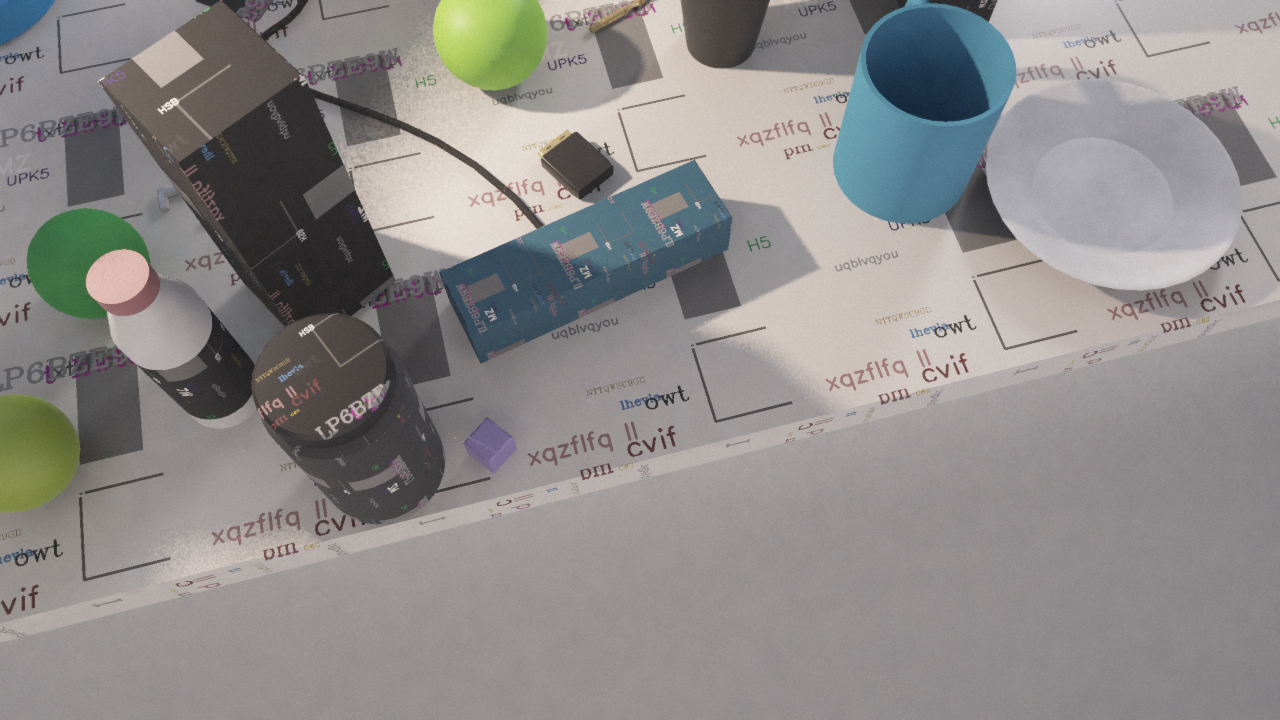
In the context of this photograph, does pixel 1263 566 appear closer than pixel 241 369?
No

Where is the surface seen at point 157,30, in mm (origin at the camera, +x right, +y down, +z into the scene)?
(-346, -236, 764)

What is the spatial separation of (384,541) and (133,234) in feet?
0.786

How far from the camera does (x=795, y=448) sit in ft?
4.177

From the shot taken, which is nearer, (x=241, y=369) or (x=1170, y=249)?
(x=241, y=369)

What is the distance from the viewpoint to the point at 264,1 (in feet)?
2.537

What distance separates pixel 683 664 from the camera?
1.170 m

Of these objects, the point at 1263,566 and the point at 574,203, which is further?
the point at 1263,566

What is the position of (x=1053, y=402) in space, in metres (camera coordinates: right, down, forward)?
(0.503, 0.052, 1.295)

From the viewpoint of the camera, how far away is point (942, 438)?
1277 millimetres

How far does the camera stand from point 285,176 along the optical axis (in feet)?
1.752

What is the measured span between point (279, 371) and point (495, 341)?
160mm

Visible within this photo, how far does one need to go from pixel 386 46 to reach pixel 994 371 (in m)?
0.470

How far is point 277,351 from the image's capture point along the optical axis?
505mm

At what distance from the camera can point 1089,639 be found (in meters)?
1.178

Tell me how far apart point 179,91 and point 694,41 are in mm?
357

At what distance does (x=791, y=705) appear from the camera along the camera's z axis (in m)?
1.151
